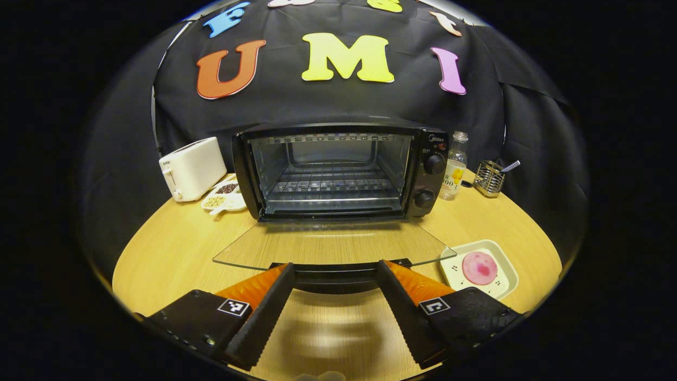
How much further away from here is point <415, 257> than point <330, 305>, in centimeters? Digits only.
6.2
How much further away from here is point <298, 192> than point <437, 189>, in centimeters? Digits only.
7.0
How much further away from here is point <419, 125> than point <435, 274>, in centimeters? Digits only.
4.5
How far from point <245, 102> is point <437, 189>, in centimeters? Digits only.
64.1
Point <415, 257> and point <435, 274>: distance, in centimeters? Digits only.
4.5
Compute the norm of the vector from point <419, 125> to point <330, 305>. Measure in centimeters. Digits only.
31.7
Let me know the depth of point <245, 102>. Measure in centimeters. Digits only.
47.5
